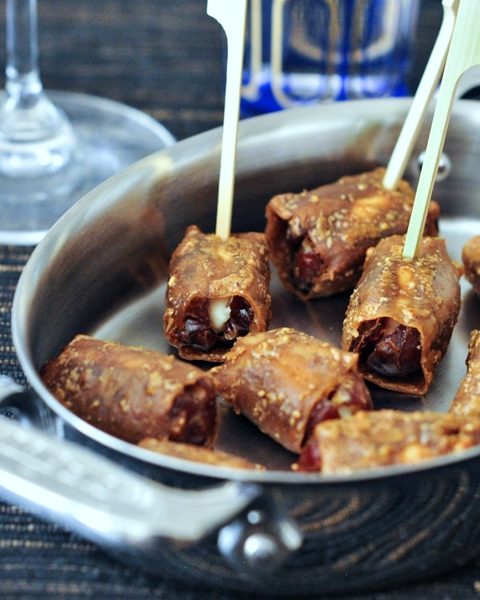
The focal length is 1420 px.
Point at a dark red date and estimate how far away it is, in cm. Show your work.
Location: (202, 325)
Edges: (178, 334), (253, 315)
Apparent size = √((253 − 178)² + (334 − 315)²) = 77 px
True size ≈ 1.9 cm
Distance = focal length × true size ÷ apparent size = 1420 × 1.9 ÷ 77 = 35.0 cm
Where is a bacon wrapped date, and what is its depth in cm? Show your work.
Location: (134, 391)
Edges: (45, 364), (216, 417)
Apparent size = √((216 − 45)² + (417 − 364)²) = 179 px
True size ≈ 4.0 cm
Distance = focal length × true size ÷ apparent size = 1420 × 4.0 ÷ 179 = 31.7 cm
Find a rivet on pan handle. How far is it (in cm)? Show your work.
Location: (260, 537)
Edges: (227, 560), (290, 516)
Apparent size = √((290 − 227)² + (560 − 516)²) = 77 px
True size ≈ 1.5 cm
Distance = focal length × true size ÷ apparent size = 1420 × 1.5 ÷ 77 = 27.7 cm
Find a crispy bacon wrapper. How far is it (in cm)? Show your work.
Location: (336, 230)
Edges: (272, 261), (413, 192)
Apparent size = √((413 − 272)² + (261 − 192)²) = 157 px
True size ≈ 4.2 cm
Distance = focal length × true size ÷ apparent size = 1420 × 4.2 ÷ 157 = 38.0 cm
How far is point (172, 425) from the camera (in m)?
0.310
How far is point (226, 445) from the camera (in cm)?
33.2
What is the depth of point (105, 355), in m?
0.324
